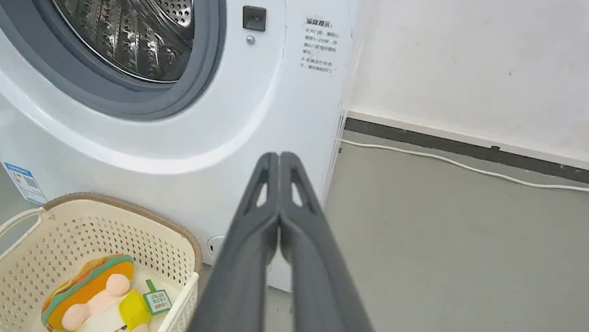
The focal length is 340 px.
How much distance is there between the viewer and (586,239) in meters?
0.767

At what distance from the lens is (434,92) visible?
84.3 centimetres

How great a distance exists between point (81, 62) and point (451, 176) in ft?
2.763

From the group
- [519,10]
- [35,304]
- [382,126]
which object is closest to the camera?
[35,304]

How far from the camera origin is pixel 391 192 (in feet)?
2.697

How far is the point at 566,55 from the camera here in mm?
716

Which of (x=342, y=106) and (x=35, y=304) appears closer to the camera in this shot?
(x=342, y=106)

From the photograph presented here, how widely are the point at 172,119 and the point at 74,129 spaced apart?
197mm

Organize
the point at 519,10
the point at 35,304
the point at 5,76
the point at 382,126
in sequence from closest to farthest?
the point at 5,76, the point at 35,304, the point at 519,10, the point at 382,126

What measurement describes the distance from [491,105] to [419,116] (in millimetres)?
165

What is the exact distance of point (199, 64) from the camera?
35.3 centimetres

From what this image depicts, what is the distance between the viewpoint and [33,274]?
1.726ft

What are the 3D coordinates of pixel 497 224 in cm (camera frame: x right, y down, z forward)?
(44.8, 12.9, 77.9)

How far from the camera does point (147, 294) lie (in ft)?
1.737

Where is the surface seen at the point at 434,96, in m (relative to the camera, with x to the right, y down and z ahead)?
(0.349, -0.176, 0.850)

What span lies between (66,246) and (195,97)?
1.350 ft

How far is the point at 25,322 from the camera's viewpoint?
0.519 meters

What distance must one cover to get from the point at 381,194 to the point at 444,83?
0.311 metres

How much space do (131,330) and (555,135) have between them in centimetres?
98.6

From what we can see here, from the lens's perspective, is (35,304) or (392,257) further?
(392,257)

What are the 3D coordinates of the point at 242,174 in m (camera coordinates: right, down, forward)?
(-0.067, 0.011, 0.424)

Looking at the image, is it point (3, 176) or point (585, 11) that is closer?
point (585, 11)

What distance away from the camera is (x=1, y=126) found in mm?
514
